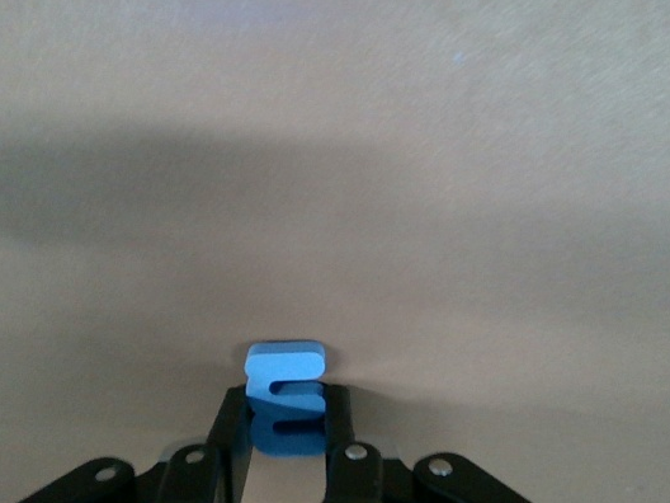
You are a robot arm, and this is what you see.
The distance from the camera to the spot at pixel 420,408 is 161 millimetres.
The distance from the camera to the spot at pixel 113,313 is 154 millimetres.
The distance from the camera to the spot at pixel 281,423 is 153 millimetres.
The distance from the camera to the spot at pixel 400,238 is 146 millimetres.
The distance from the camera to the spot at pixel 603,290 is 149 millimetres.
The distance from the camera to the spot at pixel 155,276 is 150 millimetres.
